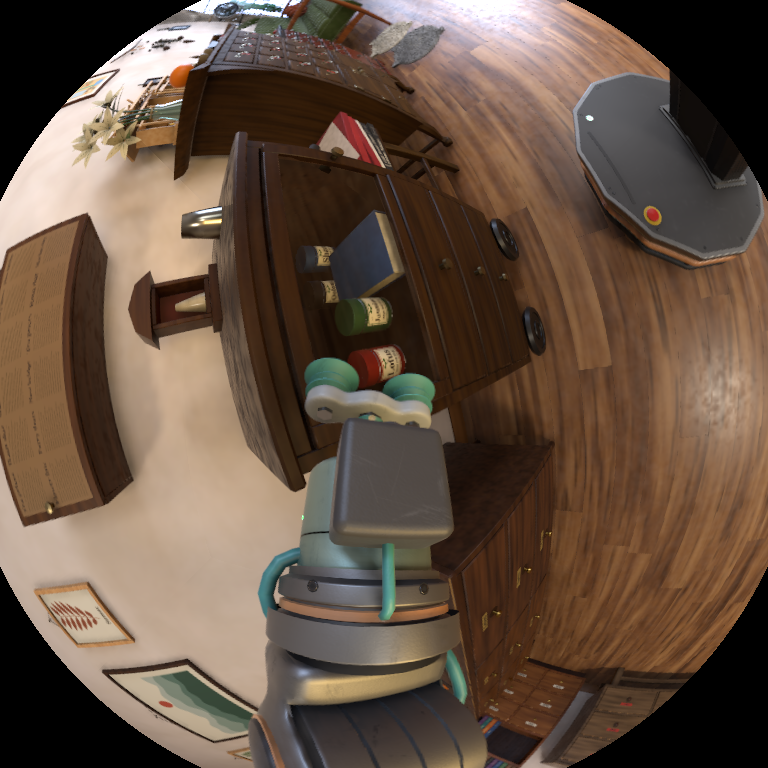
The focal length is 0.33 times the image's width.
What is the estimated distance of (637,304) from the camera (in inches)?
19.07

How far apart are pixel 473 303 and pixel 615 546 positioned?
116.9cm

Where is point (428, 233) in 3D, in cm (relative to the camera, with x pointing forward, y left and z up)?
(45.0, -9.0, 30.3)

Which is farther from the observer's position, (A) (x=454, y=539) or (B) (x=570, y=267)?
(B) (x=570, y=267)

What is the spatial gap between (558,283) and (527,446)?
1.861 feet

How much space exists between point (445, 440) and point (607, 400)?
2.260 feet

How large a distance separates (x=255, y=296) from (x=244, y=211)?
121 mm

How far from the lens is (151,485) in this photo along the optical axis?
1.402 feet

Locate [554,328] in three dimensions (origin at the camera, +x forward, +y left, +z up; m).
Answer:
(0.741, -0.593, 0.193)

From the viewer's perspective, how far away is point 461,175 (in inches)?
31.54

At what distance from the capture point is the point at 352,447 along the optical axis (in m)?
0.068

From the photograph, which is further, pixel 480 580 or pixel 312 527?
pixel 480 580

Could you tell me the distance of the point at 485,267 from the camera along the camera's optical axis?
1.924ft

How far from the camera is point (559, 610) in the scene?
2.637 feet

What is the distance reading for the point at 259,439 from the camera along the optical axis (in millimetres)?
327

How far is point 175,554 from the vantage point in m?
0.421

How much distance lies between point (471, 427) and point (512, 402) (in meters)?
0.254

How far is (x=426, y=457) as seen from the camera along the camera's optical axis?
72 mm

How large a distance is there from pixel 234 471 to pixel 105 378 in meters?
0.441

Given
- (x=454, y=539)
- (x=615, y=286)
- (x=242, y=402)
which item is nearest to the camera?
(x=242, y=402)

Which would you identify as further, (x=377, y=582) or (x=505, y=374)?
(x=505, y=374)

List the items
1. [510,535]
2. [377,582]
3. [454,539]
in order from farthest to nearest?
[510,535] > [454,539] > [377,582]

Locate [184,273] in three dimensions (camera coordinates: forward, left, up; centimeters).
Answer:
(52.6, 56.8, 31.5)
